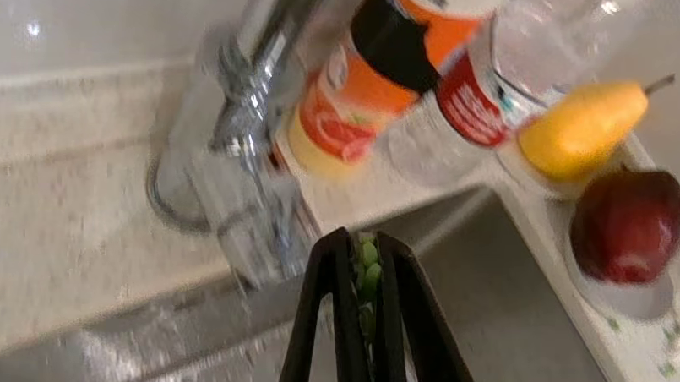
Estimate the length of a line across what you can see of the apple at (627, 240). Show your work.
True size ≈ 8.5 cm
Edges: (626, 286), (630, 170)
Apparent size = sqrt((630 - 626)^2 + (286 - 170)^2) = 116 px
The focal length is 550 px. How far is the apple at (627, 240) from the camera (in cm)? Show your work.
Depth = focal length * true size / apparent size = 550 * 8.5 / 116 = 40.3 cm
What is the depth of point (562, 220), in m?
0.44
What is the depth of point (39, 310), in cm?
26.6
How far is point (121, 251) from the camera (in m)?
0.29
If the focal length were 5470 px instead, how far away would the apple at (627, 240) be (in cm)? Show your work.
Depth = focal length * true size / apparent size = 5470 * 8.5 / 116 = 400.8 cm
